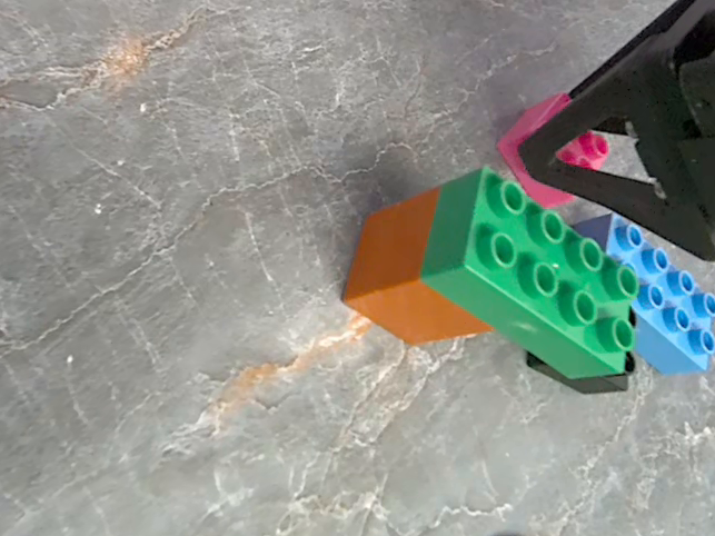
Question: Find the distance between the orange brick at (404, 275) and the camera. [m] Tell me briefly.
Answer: Roughly 0.232 m.

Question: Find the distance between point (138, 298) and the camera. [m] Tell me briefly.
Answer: Roughly 0.212 m.

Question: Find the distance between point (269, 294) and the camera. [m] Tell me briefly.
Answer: Roughly 0.238 m.

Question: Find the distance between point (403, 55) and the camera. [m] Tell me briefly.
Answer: Roughly 0.295 m.

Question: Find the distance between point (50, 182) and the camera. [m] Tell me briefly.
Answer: Roughly 0.201 m.

